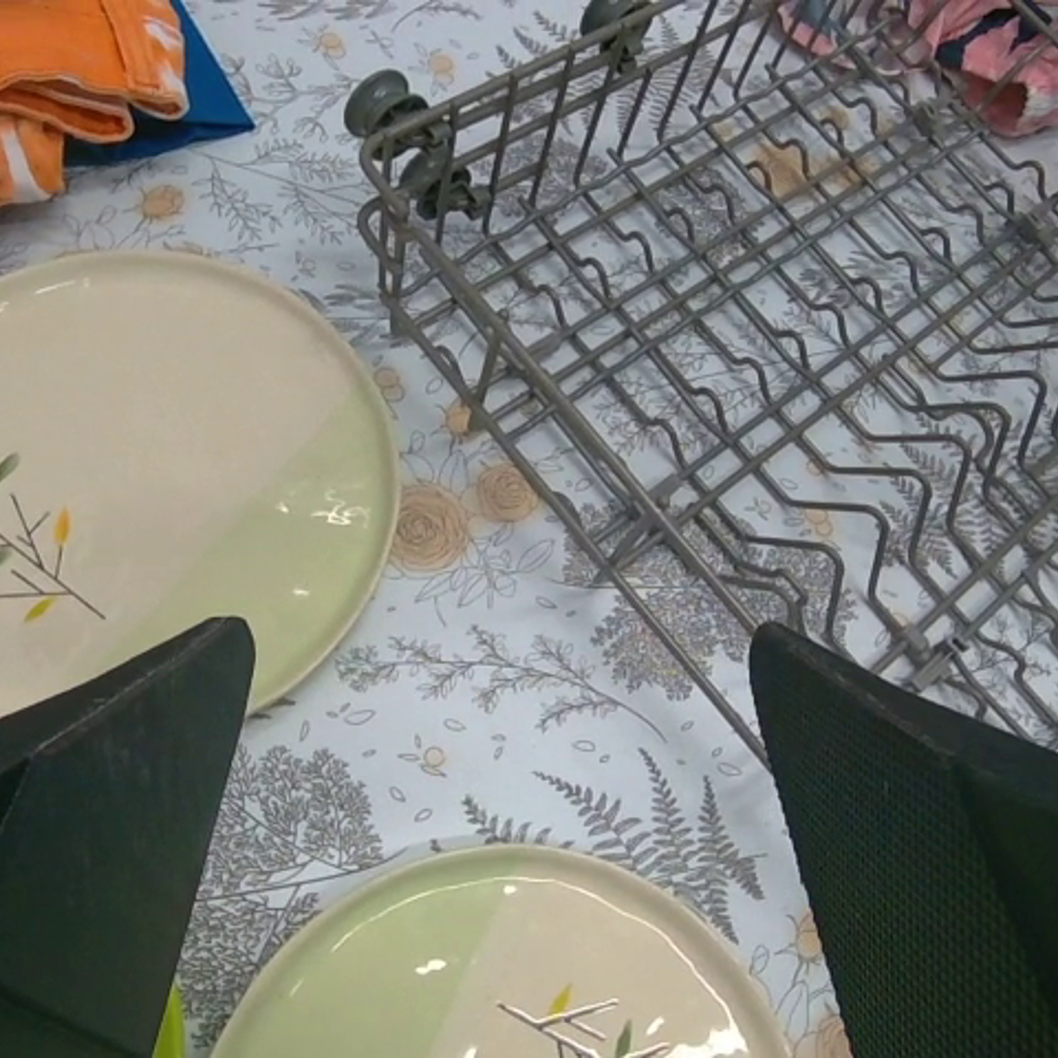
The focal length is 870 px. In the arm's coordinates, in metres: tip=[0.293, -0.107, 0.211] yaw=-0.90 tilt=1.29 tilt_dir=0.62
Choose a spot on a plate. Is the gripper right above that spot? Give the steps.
Plate: pixel (120, 450)
Where the gripper would land: (403, 786)
Error right in the picture ≈ -0.120 m
Error up in the picture ≈ 0.124 m
Picture right, in the arm's axes = (cos(yaw), sin(yaw)) = (cos(-0.90), sin(-0.90)) = (0.622, -0.783)
Picture up, in the arm's axes = (-sin(yaw), cos(yaw)) = (0.783, 0.622)
Move = error right · picture right + error up · picture up = -0.120 · (0.622, -0.783) + 0.124 · (0.783, 0.622) = (0.022, 0.171) m
Goal = tip + move = (0.293, -0.107) + (0.022, 0.171) = (0.315, 0.064) m
Length of the move = √(0.022² + 0.171²) = 0.172 m
Lined up (within 0.02 m)? 0.172 ≥ 0.02, so no
